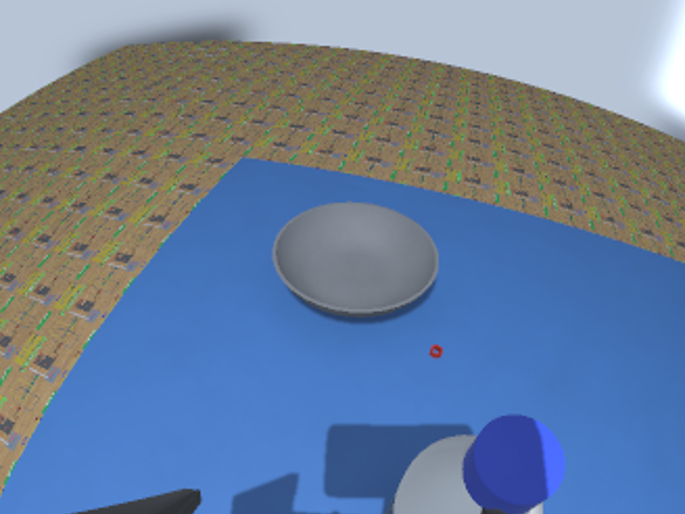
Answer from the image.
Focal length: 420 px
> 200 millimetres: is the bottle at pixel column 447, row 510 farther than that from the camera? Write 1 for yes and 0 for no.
0
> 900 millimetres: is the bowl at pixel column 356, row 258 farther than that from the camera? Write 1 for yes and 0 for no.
0
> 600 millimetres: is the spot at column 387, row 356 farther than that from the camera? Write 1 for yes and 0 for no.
0
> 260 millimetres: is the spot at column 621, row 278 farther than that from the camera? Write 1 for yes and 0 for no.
1
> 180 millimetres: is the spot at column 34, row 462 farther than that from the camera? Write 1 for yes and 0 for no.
1
